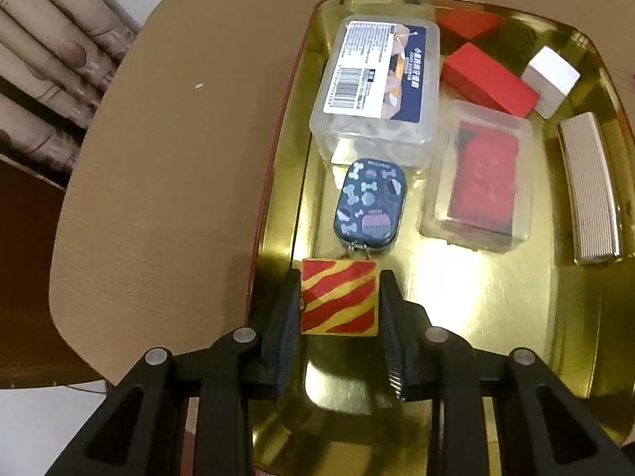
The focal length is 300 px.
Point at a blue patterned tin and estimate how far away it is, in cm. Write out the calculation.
Position in the image: (371, 203)
Opposite edges: (361, 249), (378, 160)
Span in the image = √((378 - 361)² + (249 - 160)²) = 91 px
Actual span ≈ 4.1 cm
Distance from the camera = focal length × actual span / span in the image = 300 × 4.1 / 91 = 13.5 cm
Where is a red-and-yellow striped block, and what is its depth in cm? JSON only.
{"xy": [341, 297], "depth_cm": 10.9}
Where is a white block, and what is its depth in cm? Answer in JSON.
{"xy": [550, 79], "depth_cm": 13.2}
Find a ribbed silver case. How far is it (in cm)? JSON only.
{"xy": [589, 188], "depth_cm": 11.6}
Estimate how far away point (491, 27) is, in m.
0.149
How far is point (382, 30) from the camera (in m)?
0.146
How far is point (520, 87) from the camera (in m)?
0.145
